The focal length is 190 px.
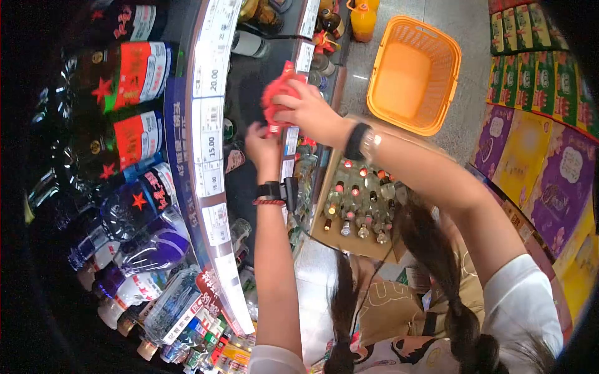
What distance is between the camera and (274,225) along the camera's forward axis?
33.5 cm

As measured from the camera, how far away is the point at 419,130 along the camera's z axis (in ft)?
1.969

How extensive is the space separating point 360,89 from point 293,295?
0.886m

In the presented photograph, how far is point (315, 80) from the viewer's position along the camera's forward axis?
54.7cm

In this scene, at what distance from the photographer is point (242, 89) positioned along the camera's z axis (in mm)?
442

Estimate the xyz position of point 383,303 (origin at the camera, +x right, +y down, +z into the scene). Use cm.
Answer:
(23.3, 38.7, 55.8)

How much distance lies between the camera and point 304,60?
397 mm

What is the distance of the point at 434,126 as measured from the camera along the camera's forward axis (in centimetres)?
58.6

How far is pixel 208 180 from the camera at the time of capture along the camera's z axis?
0.219 m

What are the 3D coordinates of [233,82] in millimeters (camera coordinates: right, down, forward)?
(-234, -306, 432)

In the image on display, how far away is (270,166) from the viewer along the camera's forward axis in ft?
1.171

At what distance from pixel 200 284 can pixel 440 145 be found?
1104 mm

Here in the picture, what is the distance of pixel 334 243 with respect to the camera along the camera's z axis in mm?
860

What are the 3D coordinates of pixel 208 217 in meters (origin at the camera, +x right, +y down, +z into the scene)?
(-0.156, 0.036, 0.243)
